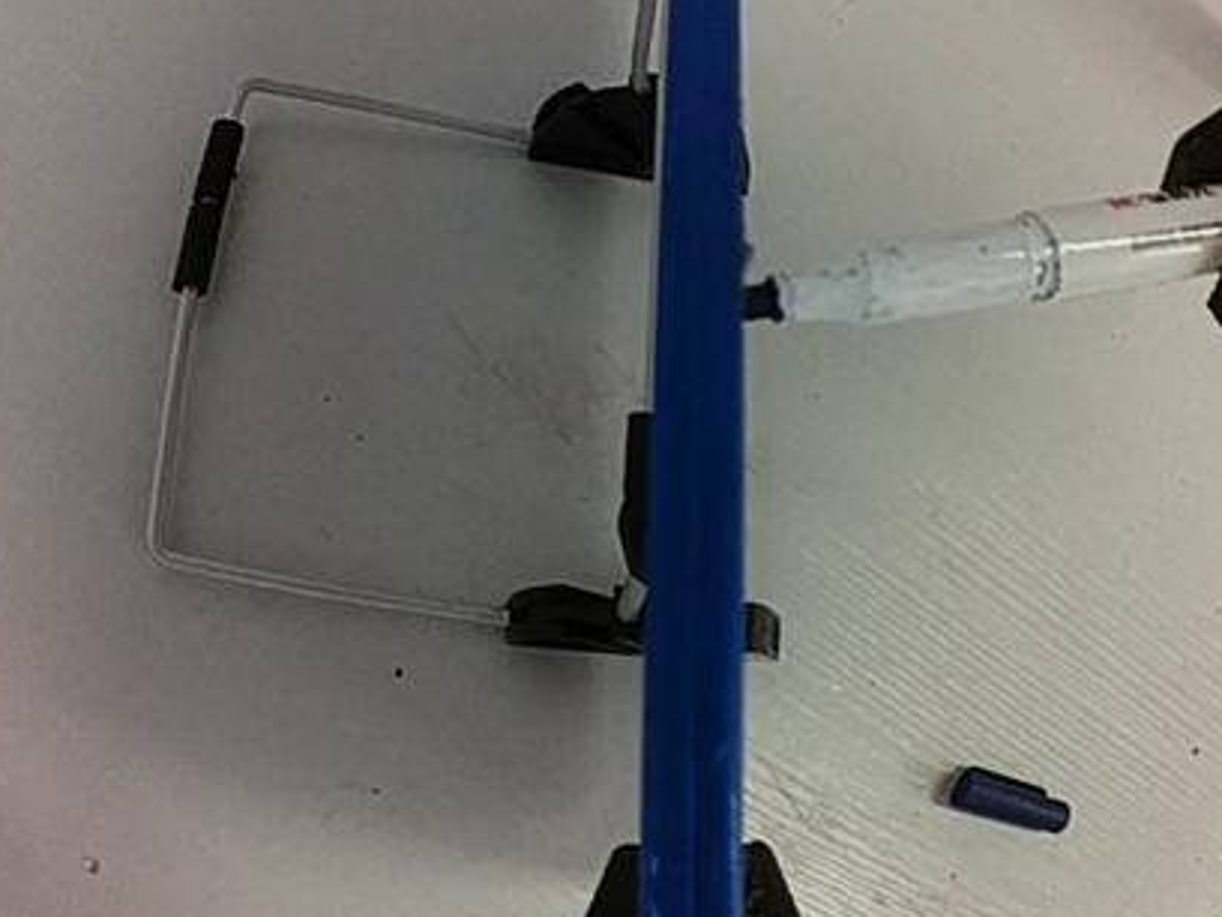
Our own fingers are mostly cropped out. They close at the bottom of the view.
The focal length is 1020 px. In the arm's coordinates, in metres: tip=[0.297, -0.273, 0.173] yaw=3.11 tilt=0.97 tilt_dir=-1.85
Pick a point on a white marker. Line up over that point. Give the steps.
White marker: at (1142, 241)
Going straight down, the gripper lands at: (480, 854)
Gap right in the image ≈ 0.036 m
Gap up in the image ≈ 0.061 m
Image right, in the arm's axes = (cos(yaw), sin(yaw)) = (cos(3.11), sin(3.11)) = (-1.000, 0.032)
Image up, in the arm's axes = (-sin(yaw), cos(yaw)) = (-0.032, -1.000)
Move = gap right · image right + gap up · image up = 0.036 · (-1.000, 0.032) + 0.061 · (-0.032, -1.000) = (-0.038, -0.060) m
New position = tip + move = (0.297, -0.273) + (-0.038, -0.060) = (0.259, -0.333) m
Length of the move = √((-0.038)² + (-0.060)²) = 0.071 m
Lined up before moving (within 0.02 m)? 0.071 ≥ 0.02, so no
